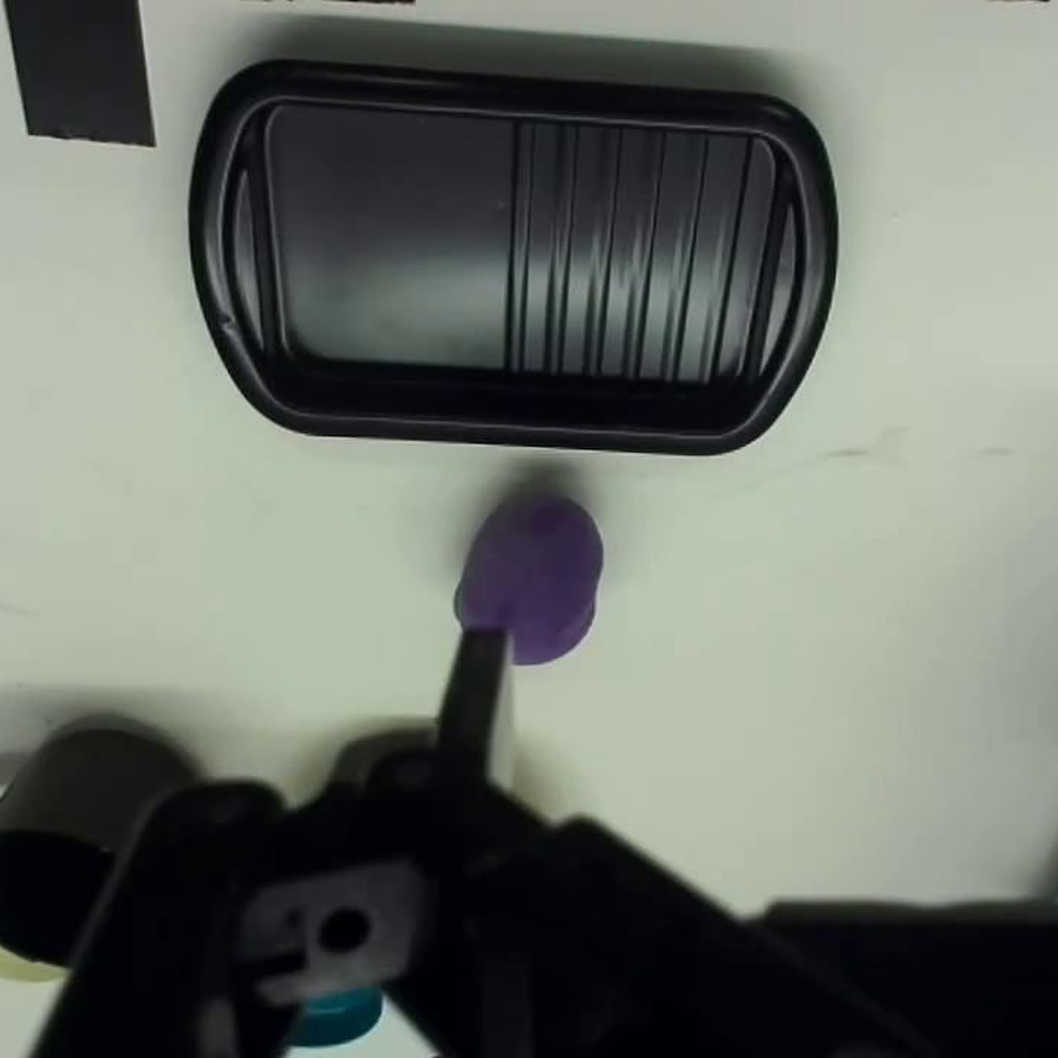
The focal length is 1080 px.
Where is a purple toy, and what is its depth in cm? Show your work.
Position in the image: (531, 567)
Endpoints: (466, 559), (595, 595)
Apparent size = √((595 - 466)² + (595 - 559)²) = 134 px
True size ≈ 6.2 cm
Depth = focal length · true size / apparent size = 1080 · 6.2 / 134 = 50.0 cm
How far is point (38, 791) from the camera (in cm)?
55.1
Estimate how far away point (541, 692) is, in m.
0.596
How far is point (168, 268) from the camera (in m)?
0.457
